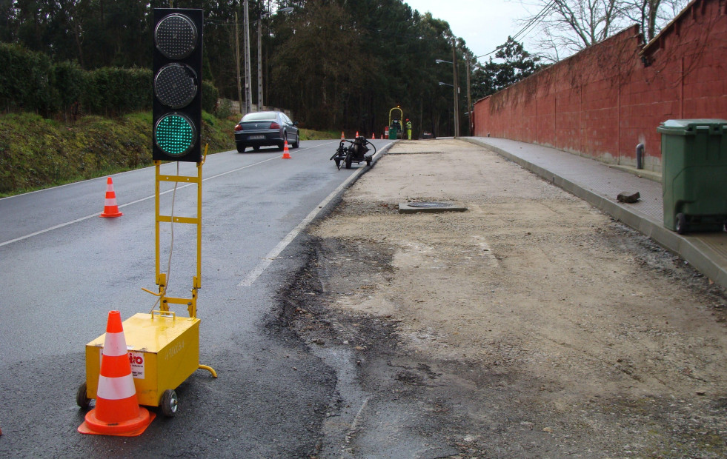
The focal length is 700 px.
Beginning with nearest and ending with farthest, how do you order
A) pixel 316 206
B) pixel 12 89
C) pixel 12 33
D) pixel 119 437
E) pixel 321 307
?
pixel 119 437, pixel 321 307, pixel 316 206, pixel 12 89, pixel 12 33

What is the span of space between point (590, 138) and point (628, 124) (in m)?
3.57

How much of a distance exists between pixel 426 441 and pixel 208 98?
123 feet

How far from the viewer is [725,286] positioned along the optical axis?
6.32 metres

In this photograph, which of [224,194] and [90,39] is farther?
[90,39]

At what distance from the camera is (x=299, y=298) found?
631 centimetres

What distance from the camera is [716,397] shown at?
4102 millimetres

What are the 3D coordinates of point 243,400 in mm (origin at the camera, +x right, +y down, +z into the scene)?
(-700, 996, 4055)

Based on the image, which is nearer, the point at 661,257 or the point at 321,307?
the point at 321,307

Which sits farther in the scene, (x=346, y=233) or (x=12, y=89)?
(x=12, y=89)

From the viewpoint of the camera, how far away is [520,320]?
5.67 metres

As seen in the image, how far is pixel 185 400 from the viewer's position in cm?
405

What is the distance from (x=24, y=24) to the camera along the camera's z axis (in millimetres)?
62156

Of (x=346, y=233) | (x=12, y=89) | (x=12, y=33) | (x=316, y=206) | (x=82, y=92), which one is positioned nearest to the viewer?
(x=346, y=233)

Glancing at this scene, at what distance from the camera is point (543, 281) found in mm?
6918

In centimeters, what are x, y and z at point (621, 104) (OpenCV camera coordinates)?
(606, -295, 1633)

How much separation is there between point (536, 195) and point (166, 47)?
9854 mm

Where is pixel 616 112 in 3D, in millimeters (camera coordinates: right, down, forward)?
(6095, -2807, 16719)

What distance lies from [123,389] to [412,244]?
5.43m

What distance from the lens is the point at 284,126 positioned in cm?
2631

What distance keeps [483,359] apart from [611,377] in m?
0.84

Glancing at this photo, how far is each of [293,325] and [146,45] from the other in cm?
6465

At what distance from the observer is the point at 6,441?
11.6 ft
